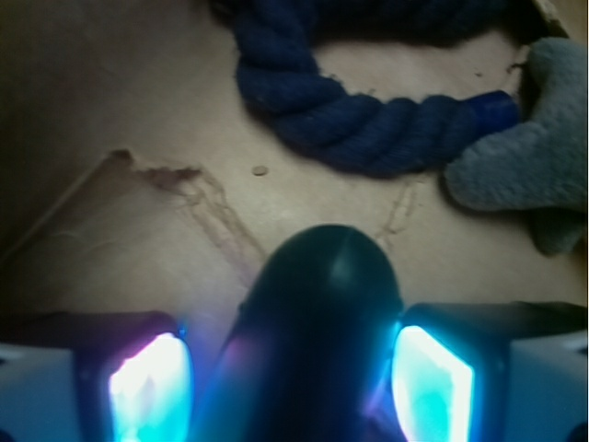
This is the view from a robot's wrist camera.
- Where in the image do you see a grey plush toy, and how far from the camera (in cm)?
= <529, 147>, 5.7 cm
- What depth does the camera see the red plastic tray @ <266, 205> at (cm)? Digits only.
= not found
- how far away is the spot at <186, 255> from the camera in this shot
Report lengths in cm. Digits only.
= 6.3
- What depth would a depth sensor at the camera report for the spot at <253, 143> (cm)? Digits only.
= 7.1
